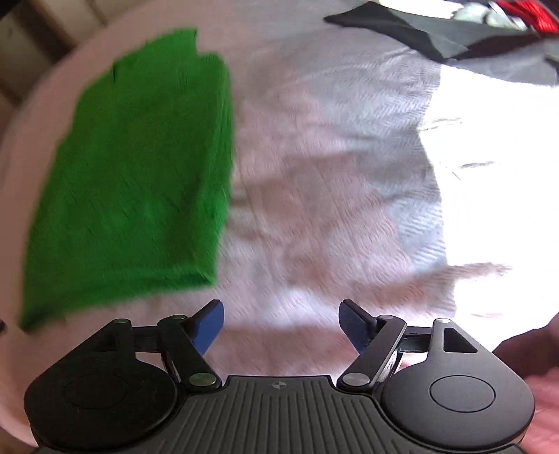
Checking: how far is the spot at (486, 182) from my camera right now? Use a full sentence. The distance from the camera to the spot at (486, 182) is 7.9 inches.
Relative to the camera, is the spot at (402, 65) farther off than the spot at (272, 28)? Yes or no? no
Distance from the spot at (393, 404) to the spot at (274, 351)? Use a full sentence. A string stretched from the spot at (274, 351) to the spot at (393, 404) would measure 6.5 inches.
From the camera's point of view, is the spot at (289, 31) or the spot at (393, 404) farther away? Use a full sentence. Between the spot at (393, 404) and the spot at (289, 31), the more distant from the lens is the spot at (289, 31).
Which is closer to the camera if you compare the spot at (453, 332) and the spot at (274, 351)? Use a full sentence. In this photo, of the spot at (453, 332) and the spot at (274, 351), the one closer to the camera is the spot at (453, 332).
